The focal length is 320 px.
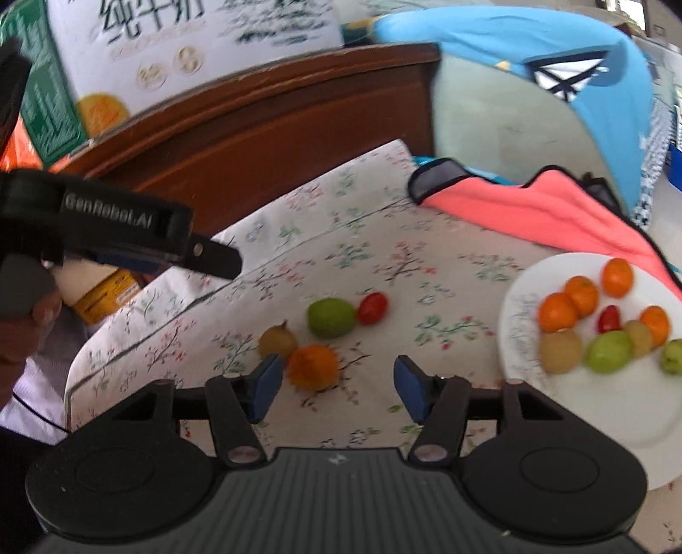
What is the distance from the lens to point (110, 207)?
91 millimetres

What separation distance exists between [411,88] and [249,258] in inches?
12.68

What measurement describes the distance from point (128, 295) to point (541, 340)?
536 mm

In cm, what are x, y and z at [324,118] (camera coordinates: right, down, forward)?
(-1.4, -19.4, 33.0)

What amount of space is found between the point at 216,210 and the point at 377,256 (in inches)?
6.93

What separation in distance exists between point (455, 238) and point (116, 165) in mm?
327

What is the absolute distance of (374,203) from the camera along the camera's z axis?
0.361 meters

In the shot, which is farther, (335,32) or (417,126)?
(417,126)

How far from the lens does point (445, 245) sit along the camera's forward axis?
0.928ft

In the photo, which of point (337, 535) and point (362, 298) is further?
point (362, 298)

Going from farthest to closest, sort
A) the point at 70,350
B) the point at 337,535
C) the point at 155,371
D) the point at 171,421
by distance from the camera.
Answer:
the point at 70,350
the point at 155,371
the point at 171,421
the point at 337,535

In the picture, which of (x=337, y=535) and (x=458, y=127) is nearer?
(x=337, y=535)

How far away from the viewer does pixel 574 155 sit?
0.886ft

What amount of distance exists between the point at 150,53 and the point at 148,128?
86mm

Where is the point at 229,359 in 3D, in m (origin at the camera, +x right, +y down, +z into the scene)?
(-0.083, 0.056, 0.233)

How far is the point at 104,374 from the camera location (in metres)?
0.242

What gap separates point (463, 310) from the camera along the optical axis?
22.4cm

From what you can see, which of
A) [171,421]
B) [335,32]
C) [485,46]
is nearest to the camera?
[171,421]

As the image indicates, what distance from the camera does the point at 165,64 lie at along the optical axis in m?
0.219

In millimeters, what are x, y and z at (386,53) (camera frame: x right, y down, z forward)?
(61, -283, 307)

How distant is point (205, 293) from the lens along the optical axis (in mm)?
294

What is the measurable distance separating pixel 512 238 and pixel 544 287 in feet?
0.277

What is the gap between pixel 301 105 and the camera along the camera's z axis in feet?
1.005
